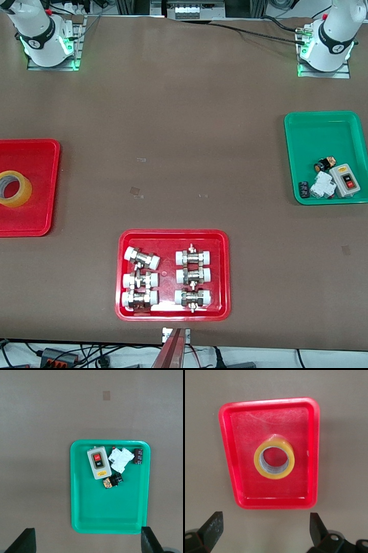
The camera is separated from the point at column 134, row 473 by 61.7 centimeters.
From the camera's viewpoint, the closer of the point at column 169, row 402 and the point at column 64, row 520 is the point at column 169, row 402.
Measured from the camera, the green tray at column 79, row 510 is 64.8 centimeters away.
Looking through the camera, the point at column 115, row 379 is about 57.2 centimeters away.
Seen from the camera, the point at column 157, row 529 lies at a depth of 65.0 centimeters.
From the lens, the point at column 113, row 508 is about 64.4 centimeters away.
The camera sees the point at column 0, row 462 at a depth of 64.3 centimeters.
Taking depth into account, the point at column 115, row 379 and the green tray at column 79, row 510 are 46.3 centimeters apart.
